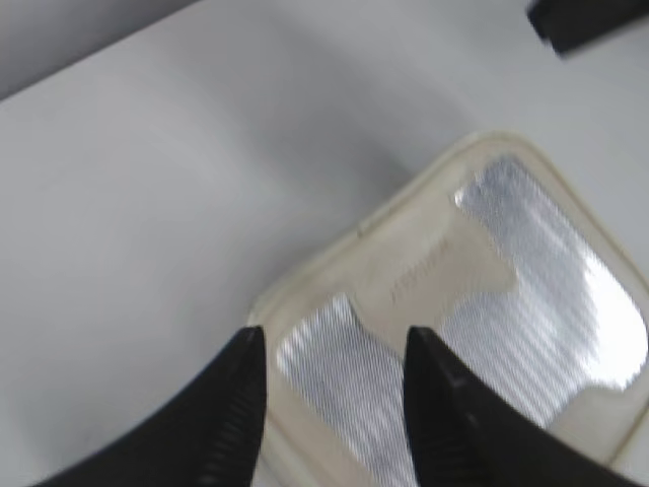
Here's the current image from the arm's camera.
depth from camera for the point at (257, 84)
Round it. 0.44m
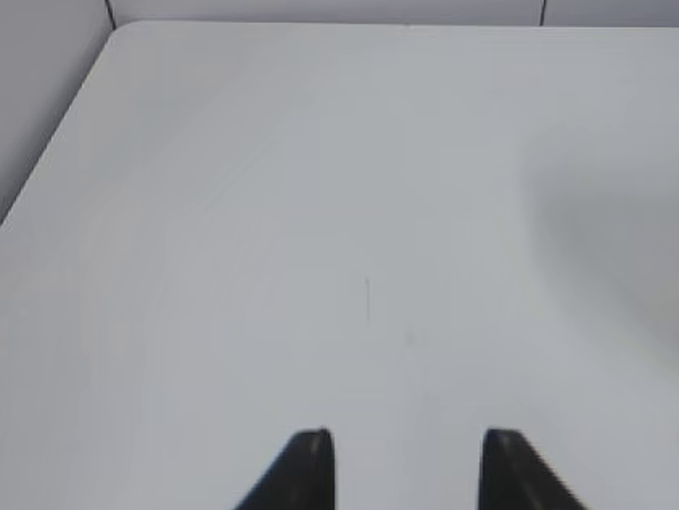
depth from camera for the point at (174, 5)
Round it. 0.76m
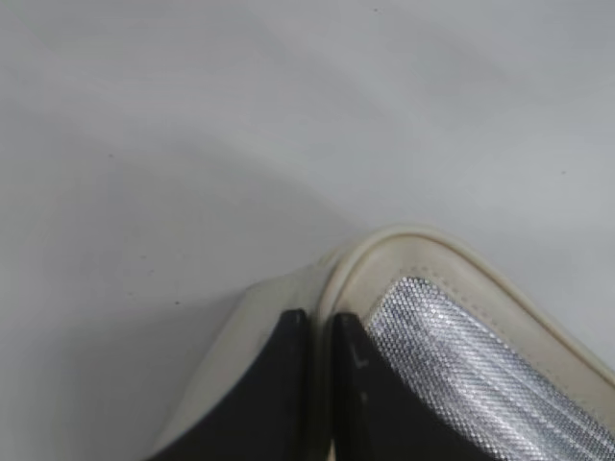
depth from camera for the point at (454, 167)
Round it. 0.30m
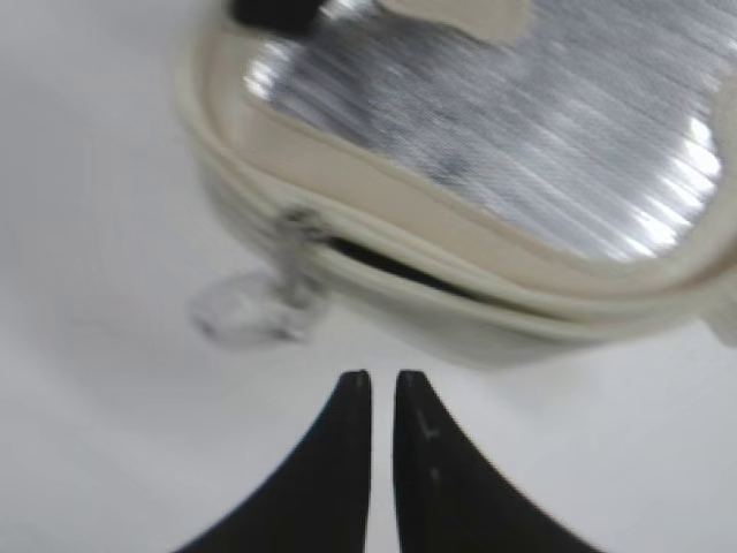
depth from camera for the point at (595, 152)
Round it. 0.13m
